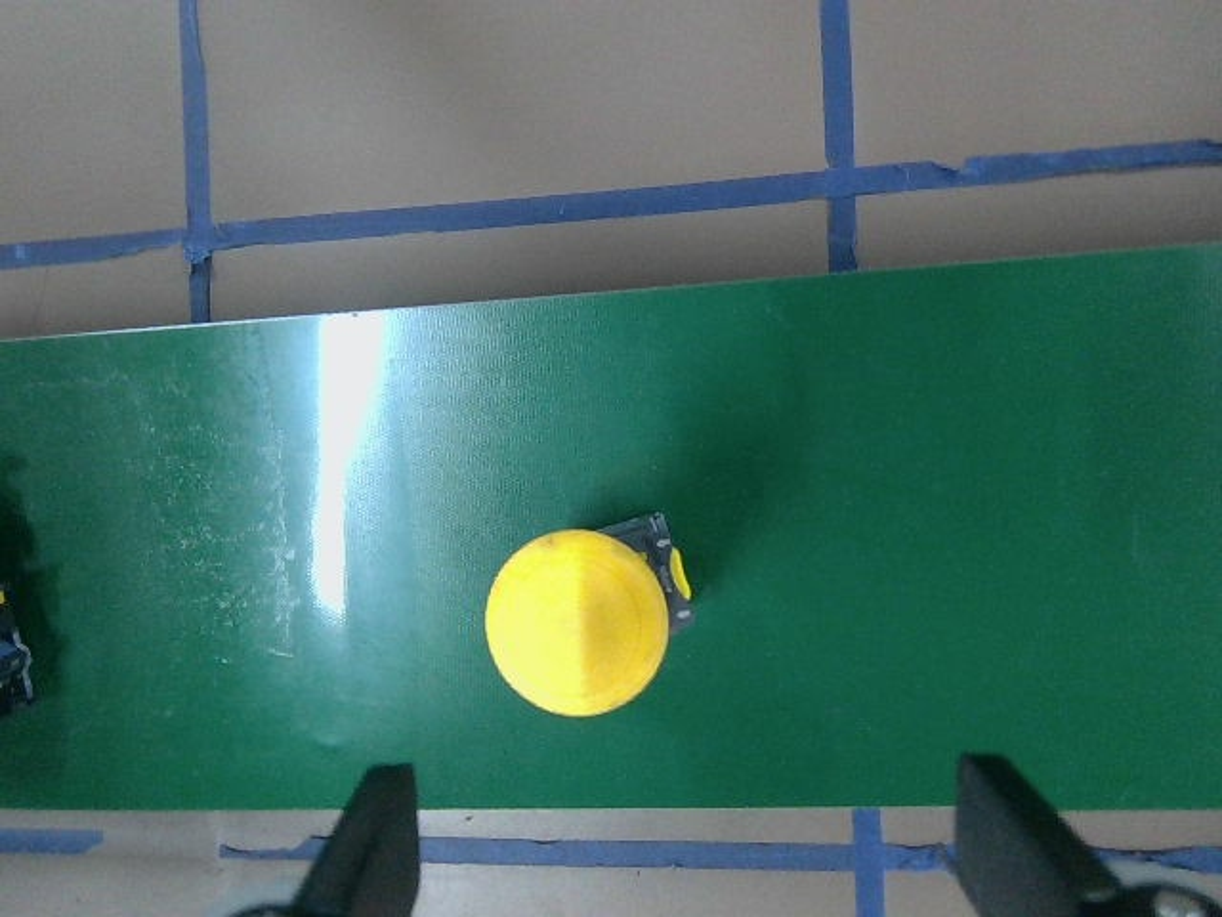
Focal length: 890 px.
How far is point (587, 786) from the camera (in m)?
0.259
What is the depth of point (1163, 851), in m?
0.305
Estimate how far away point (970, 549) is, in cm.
24.4
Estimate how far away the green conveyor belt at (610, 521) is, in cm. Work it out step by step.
Real span: about 14.7 cm
Edge pixels: (610, 294), (611, 804)
Span in pixels = sqrt((611 - 610)^2 + (804 - 294)^2) = 510 px
Distance from the camera = focal length * real span / span in pixels = 890 * 14.7 / 510 = 25.7 cm
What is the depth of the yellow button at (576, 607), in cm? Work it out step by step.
Real span: about 4.3 cm
Edge pixels: (576, 530), (576, 715)
Span in pixels = 715 - 530 = 185 px
Distance from the camera = focal length * real span / span in pixels = 890 * 4.3 / 185 = 20.7 cm
